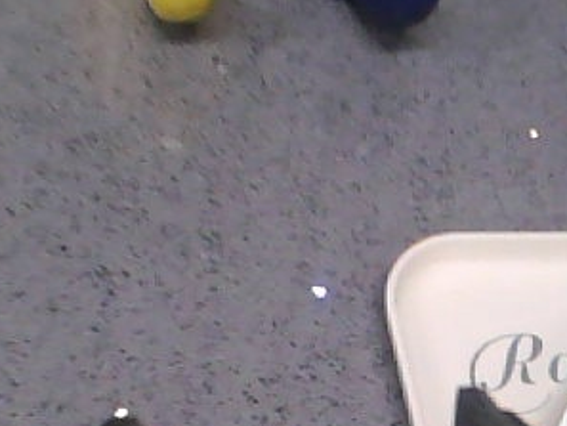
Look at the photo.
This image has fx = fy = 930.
(1) Give the depth of the spot at x=312, y=266 relative to the camera. Report lengths in m. Reply in plain English.
Solution: Roughly 0.347 m.
(2) Hey, which is nearer the camera, the spot at x=73, y=308 or the spot at x=493, y=148? Reply in plain English.
Solution: The closer one is the spot at x=73, y=308.
(3) If you stretched a string from the spot at x=312, y=266 straight to the spot at x=308, y=96, how long would it be? Report lengths in m. Reply in plain English.
Solution: About 0.094 m, straight-line.
(4) how far the spot at x=73, y=308 from the spot at x=134, y=83
Report lengths in m. Reply in plain English.
Solution: That's roughly 0.119 m.
(5) What's the 3D distance the spot at x=493, y=148 to the spot at x=41, y=409? Report lengths in m. Reply in plain English.
Solution: Just about 0.220 m.
(6) Say the depth of the spot at x=298, y=174. Report lengths in m. Reply in plain English.
Solution: That's 0.378 m.
(7) Between the spot at x=41, y=409 and the spot at x=134, y=83, which is at greater depth? Reply in plain English.
Solution: The spot at x=134, y=83 is more distant.
(8) Find the depth of the spot at x=308, y=96. Report lengths in m. Reply in plain English.
Solution: 0.410 m.
